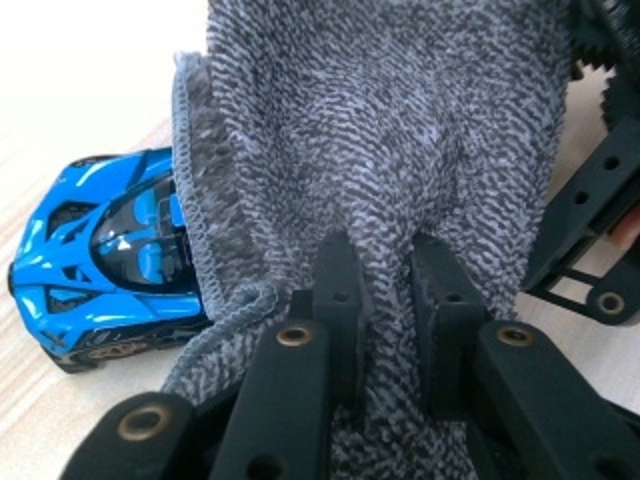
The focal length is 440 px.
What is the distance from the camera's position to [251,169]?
100 mm

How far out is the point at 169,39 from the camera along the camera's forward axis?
0.201 m

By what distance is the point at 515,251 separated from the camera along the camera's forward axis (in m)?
0.090

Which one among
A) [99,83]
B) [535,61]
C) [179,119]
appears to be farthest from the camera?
[99,83]

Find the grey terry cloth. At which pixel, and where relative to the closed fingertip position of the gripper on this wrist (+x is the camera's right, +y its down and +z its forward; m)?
[383,149], offset (0.000, -0.028, -0.015)

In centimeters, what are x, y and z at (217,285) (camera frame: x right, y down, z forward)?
(-2.4, 1.0, 10.2)

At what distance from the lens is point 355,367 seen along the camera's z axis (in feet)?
0.240

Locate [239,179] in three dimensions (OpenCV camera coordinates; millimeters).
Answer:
(-18, -14, 101)

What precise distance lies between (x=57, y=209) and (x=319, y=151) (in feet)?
0.331

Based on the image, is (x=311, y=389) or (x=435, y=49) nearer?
(x=311, y=389)

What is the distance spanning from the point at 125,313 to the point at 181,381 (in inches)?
2.10

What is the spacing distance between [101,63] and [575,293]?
21.9 centimetres

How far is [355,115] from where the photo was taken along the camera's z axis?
0.103 m

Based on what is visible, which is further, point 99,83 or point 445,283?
point 99,83

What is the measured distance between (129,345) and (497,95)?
0.124m

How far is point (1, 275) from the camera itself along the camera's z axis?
0.161 m

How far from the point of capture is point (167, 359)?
14.9cm

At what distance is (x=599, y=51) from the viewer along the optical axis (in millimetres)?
94
